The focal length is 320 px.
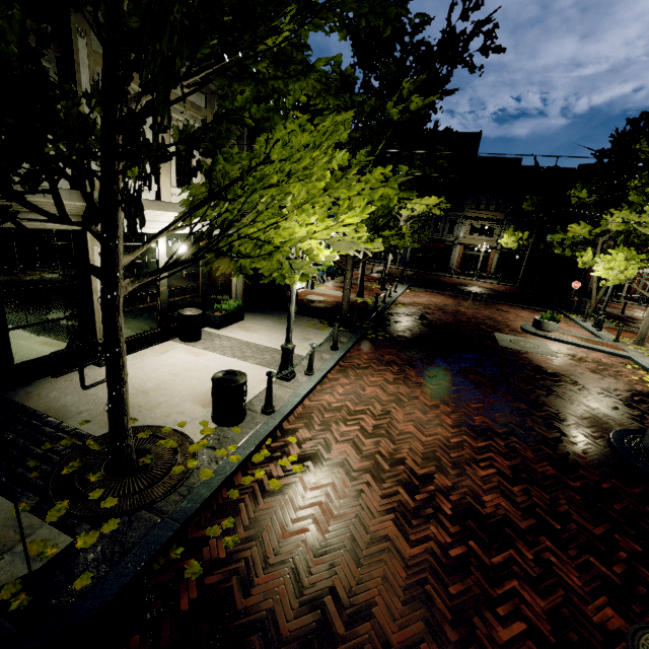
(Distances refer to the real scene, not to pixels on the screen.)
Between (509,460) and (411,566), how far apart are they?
321 cm

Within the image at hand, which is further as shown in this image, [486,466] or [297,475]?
[486,466]

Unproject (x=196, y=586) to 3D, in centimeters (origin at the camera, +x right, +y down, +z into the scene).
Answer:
(-136, 277, 343)

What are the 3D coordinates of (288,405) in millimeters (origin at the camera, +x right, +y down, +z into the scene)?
(-744, 1667, 6711)

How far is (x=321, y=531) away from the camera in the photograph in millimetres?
4203

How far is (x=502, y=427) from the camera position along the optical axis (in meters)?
7.09

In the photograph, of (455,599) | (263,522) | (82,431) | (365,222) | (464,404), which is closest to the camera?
(455,599)

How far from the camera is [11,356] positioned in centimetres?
607

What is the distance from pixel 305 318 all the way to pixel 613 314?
2216 centimetres

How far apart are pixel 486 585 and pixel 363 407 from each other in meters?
3.81

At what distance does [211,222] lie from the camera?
4289mm

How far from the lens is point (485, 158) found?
112 feet

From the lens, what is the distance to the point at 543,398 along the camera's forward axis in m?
8.72

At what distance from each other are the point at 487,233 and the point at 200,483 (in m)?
29.3

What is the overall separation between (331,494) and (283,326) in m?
7.47

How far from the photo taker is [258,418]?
6176 millimetres

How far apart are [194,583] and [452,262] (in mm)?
38900

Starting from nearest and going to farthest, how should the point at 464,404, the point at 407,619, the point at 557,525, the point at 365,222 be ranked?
the point at 407,619 → the point at 557,525 → the point at 464,404 → the point at 365,222

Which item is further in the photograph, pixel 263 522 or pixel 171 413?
pixel 171 413

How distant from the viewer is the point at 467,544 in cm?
427

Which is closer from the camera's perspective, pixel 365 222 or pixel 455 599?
pixel 455 599

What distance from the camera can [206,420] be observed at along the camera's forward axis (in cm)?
594

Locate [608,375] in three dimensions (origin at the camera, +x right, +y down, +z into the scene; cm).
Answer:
(958, 172, 1093)
